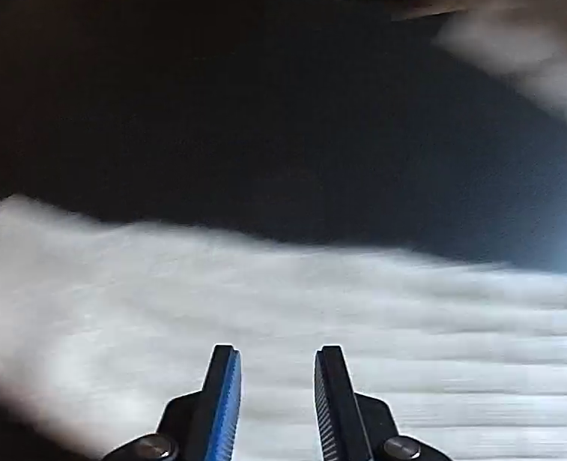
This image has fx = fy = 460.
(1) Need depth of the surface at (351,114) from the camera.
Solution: 280 millimeters
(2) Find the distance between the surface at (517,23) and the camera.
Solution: 601 millimeters
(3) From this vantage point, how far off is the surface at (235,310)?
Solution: 195 millimeters
